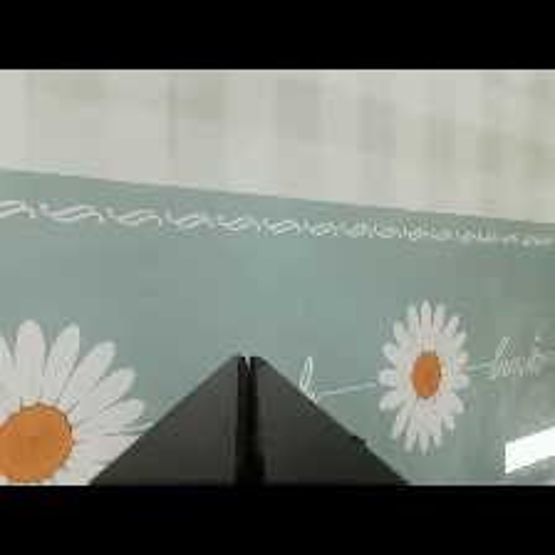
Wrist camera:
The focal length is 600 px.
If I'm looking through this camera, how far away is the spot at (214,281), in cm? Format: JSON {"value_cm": 35.3}
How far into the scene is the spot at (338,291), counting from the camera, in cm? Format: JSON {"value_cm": 41.7}
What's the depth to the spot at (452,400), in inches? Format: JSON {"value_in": 19.7}
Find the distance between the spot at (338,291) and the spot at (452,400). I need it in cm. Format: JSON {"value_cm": 16.5}
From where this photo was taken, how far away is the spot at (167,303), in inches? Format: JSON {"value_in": 13.1}
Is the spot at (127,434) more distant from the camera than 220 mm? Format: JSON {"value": true}
